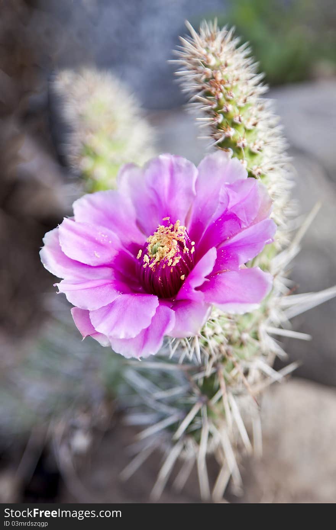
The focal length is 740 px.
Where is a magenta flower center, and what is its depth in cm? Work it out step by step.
Pixel: (165, 259)
Opposite edges: (157, 296), (177, 220)
Size in pixels = √((177 − 157)² + (296 − 220)²) = 79 px
Actual size ≈ 1.9 cm
Depth = focal length × actual size / size in pixels = 740 × 1.9 / 79 = 17.8 cm
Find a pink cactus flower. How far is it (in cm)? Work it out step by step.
Pixel: (163, 251)
Opposite edges: (67, 299), (268, 197)
Size in pixels = √((268 − 67)² + (299 − 197)²) = 225 px
Actual size ≈ 5.2 cm
Depth = focal length × actual size / size in pixels = 740 × 5.2 / 225 = 17.1 cm
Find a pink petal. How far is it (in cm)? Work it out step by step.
Pixel: (160, 190)
Opposite edges: (134, 208), (194, 166)
Size in pixels = √((194 − 134)² + (208 − 166)²) = 73 px
Actual size ≈ 1.8 cm
Depth = focal length × actual size / size in pixels = 740 × 1.8 / 73 = 18.2 cm
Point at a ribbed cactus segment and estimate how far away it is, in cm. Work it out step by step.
Pixel: (237, 109)
Opposite edges: (188, 23), (286, 241)
Size in pixels = √((286 − 188)² + (241 − 23)²) = 239 px
Actual size ≈ 6.0 cm
Depth = focal length × actual size / size in pixels = 740 × 6.0 / 239 = 18.6 cm
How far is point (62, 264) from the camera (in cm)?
17.1
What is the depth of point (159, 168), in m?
0.183
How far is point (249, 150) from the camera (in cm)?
18.4
